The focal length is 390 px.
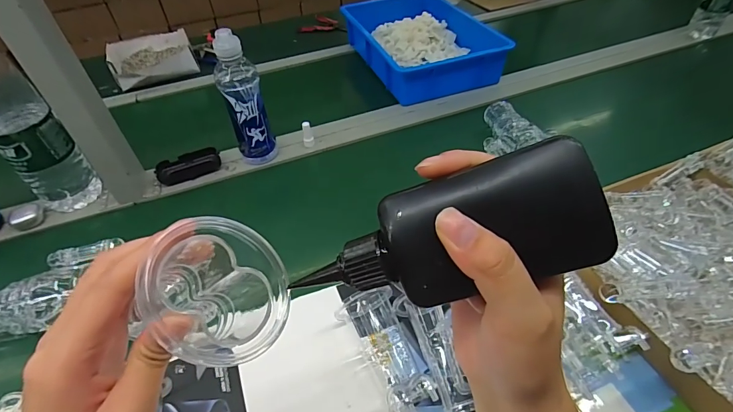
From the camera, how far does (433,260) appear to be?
17.1cm

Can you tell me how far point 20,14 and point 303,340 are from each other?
0.50m

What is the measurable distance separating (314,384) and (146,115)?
86.0 cm

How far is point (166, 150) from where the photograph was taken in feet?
3.43

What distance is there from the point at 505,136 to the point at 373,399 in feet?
1.59

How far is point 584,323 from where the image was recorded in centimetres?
41.4

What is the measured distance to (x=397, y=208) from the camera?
175 millimetres

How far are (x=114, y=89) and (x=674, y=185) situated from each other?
118.6cm

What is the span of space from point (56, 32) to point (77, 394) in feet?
1.79

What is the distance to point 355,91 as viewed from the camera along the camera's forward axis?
110.8 cm

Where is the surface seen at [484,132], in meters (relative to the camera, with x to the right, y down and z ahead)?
(0.237, -0.149, 0.778)

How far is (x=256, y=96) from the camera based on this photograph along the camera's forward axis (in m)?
0.65

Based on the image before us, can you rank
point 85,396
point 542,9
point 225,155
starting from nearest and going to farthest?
point 85,396, point 225,155, point 542,9

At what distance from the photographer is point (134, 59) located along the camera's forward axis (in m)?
1.01

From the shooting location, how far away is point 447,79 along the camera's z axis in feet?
2.69

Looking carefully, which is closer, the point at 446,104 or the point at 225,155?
the point at 225,155

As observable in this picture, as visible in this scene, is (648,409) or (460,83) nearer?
(648,409)

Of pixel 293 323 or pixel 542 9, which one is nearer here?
pixel 293 323

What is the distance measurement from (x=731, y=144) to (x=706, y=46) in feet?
2.00

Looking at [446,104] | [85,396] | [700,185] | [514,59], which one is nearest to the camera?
[85,396]

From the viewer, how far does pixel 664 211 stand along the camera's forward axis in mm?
517

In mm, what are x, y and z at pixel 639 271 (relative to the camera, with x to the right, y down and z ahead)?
(316, 76, 454)

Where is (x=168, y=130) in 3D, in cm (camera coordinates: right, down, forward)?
(-52.9, -20.2, 102.5)
